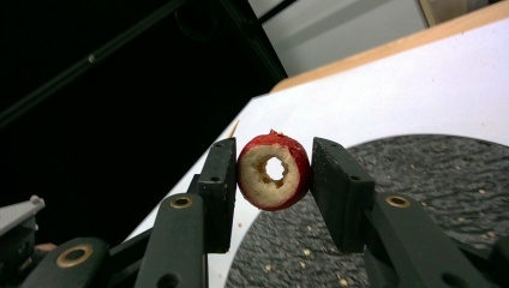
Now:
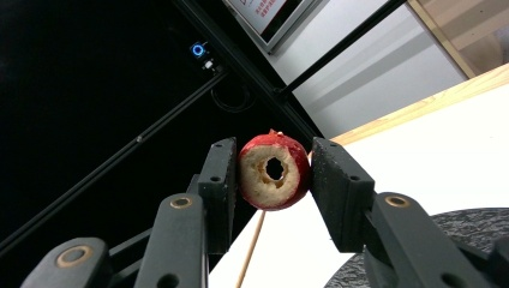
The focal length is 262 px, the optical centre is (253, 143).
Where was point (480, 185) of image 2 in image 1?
[415, 120]
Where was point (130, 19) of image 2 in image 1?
out of view
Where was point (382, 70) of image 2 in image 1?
[355, 13]
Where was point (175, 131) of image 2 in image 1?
[134, 54]
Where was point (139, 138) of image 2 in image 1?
[92, 58]
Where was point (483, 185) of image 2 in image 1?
[417, 120]
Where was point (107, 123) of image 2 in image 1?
[50, 35]
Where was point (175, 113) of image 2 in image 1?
[134, 33]
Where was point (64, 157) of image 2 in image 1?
out of view
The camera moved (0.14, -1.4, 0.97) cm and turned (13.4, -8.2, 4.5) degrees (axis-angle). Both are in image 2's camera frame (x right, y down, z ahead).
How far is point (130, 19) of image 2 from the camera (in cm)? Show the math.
In image 1: out of view, so can't triangulate
Depth ≈ 127.7 cm
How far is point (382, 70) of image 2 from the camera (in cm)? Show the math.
In image 1: (355, 13)
Lens distortion: small
Corrected for the turn = (355, 13) rotated by (-13.4, 8.2, -4.5) degrees = (381, 68)
Disparity in y = 68 − 70 = -2 px, too small to triangulate
Depth ≈ 133.2 cm
